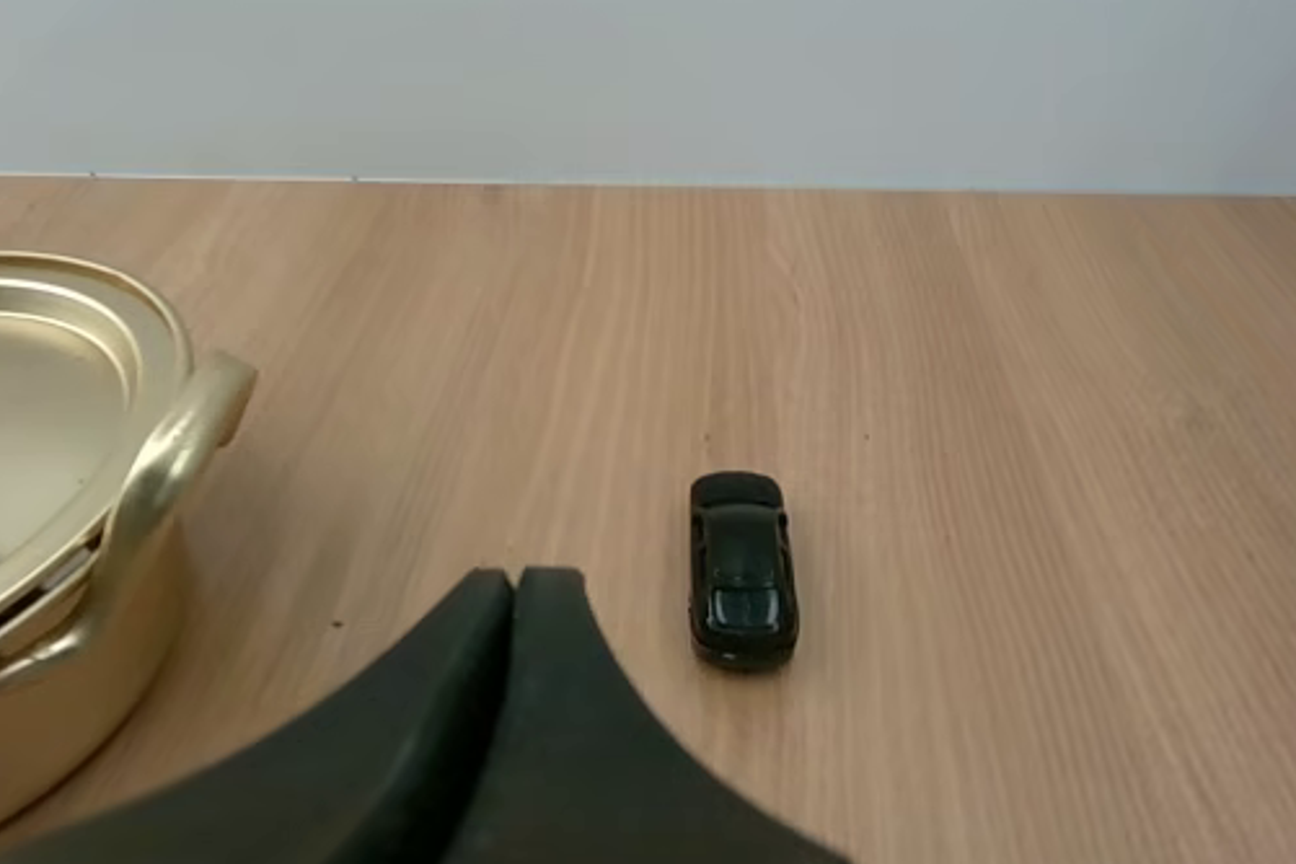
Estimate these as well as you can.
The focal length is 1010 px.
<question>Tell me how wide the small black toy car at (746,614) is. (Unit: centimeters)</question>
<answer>The small black toy car at (746,614): about 2.6 centimeters.</answer>
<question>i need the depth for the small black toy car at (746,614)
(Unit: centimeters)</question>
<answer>About 25.1 centimeters.</answer>
